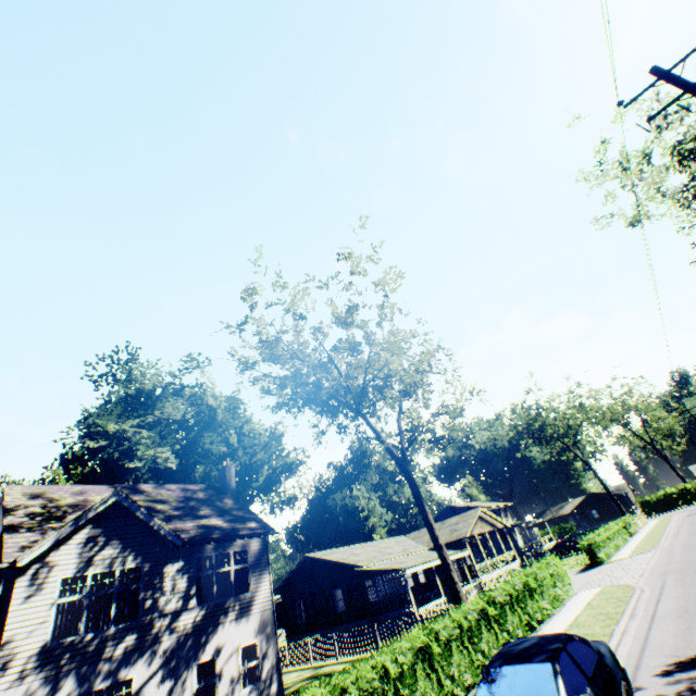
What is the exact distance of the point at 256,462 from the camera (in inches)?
2164

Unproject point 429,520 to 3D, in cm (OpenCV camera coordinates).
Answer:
(467, 993, 2005)

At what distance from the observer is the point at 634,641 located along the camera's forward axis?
33.6ft

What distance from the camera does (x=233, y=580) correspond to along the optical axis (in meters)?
16.7

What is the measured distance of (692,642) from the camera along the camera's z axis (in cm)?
901

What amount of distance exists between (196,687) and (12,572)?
814 centimetres

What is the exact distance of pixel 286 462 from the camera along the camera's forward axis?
187ft

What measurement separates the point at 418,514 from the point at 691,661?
68.3 meters

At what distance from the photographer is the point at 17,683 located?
1072 cm

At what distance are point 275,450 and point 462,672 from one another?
159ft

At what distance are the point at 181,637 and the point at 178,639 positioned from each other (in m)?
0.10

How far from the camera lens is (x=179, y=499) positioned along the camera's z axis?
20.1 meters

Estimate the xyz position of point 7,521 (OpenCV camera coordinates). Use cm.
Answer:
(-1368, 696, 1396)

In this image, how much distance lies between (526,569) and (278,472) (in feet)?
153

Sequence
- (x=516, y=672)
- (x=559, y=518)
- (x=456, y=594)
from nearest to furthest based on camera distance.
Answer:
1. (x=516, y=672)
2. (x=456, y=594)
3. (x=559, y=518)

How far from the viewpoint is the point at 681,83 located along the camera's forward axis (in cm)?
848

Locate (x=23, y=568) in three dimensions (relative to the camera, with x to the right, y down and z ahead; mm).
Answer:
(-11303, 7668, 12117)

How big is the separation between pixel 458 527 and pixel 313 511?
137 feet

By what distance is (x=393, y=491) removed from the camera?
239 ft

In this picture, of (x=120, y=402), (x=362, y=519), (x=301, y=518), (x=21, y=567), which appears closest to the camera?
(x=21, y=567)

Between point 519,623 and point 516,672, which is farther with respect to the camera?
point 519,623

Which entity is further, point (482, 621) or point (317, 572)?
point (317, 572)

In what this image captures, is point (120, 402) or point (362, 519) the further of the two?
point (362, 519)
